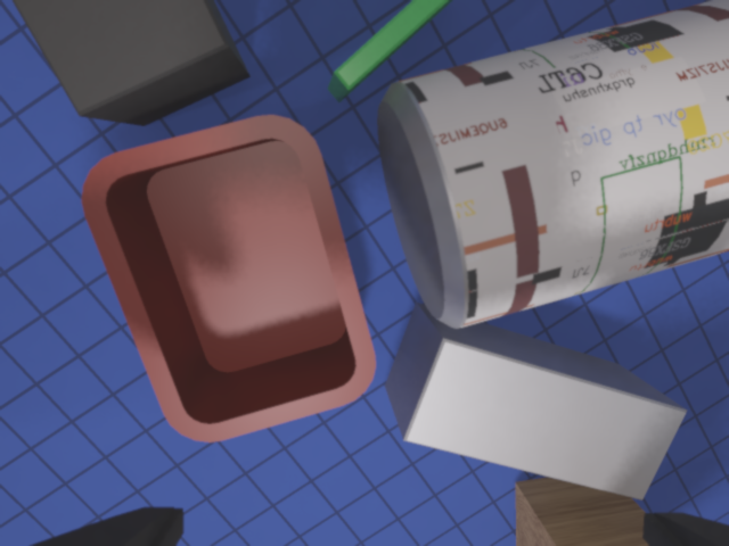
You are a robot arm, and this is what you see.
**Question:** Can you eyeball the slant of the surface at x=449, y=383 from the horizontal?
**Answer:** 0 deg

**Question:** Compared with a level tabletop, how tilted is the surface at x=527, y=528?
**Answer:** 90 deg

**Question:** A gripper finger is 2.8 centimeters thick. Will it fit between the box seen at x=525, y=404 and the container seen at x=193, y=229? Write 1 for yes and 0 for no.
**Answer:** 0

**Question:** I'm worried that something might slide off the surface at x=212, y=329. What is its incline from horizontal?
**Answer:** 0 deg

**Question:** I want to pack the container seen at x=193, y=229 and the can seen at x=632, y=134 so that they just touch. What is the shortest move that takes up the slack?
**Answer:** 2.1 centimeters

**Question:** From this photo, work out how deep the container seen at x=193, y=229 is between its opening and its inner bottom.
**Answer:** 3.8 centimeters

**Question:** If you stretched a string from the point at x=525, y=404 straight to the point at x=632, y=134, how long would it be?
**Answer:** 9.1 centimeters

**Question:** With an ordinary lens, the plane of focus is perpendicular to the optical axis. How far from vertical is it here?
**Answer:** 75 deg

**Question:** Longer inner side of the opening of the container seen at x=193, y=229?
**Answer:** 7.7 centimeters

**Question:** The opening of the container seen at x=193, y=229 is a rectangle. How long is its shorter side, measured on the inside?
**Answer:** 5.3 centimeters

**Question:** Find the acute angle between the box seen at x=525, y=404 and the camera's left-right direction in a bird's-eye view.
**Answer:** 19 deg

